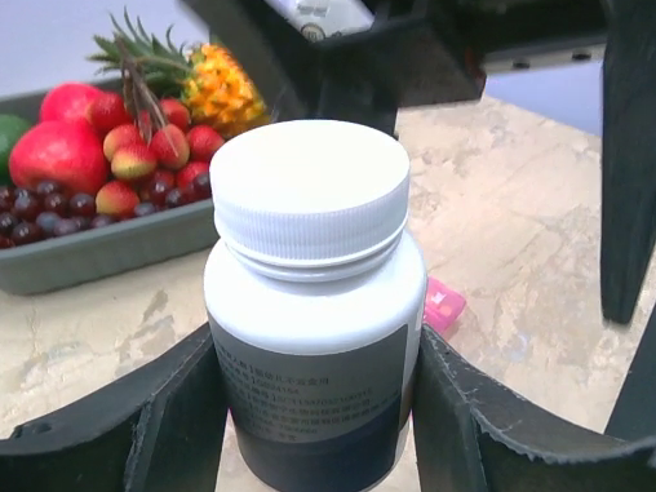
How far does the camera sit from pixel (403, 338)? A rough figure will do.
10 cm or so.
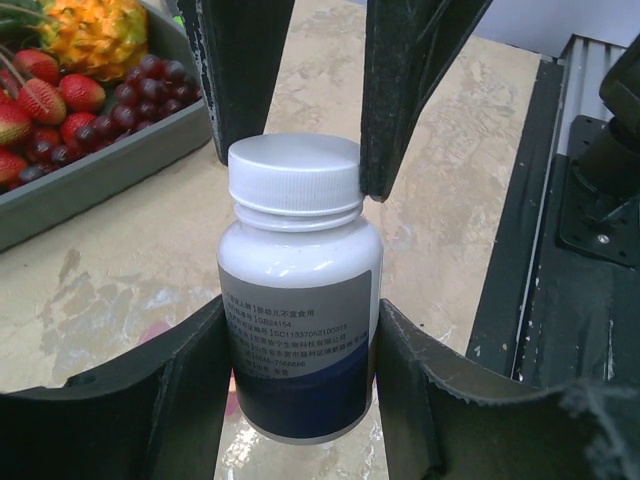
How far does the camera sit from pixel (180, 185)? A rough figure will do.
38 cm or so.
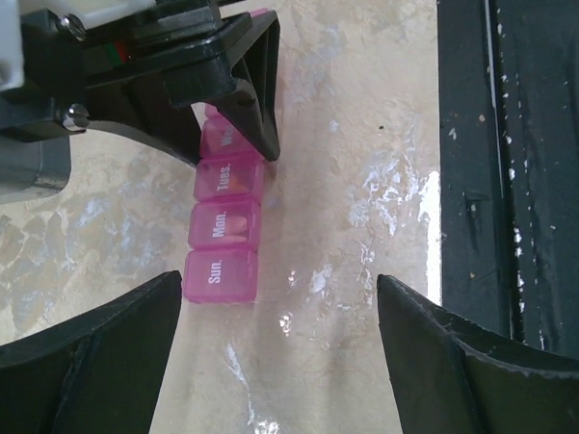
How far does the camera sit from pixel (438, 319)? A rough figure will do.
10 cm or so.
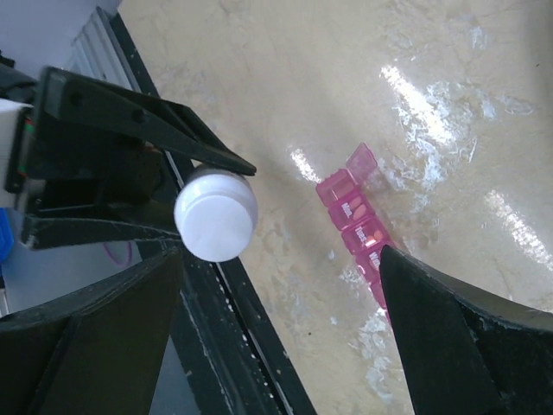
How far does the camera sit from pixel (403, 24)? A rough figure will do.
35 cm or so.
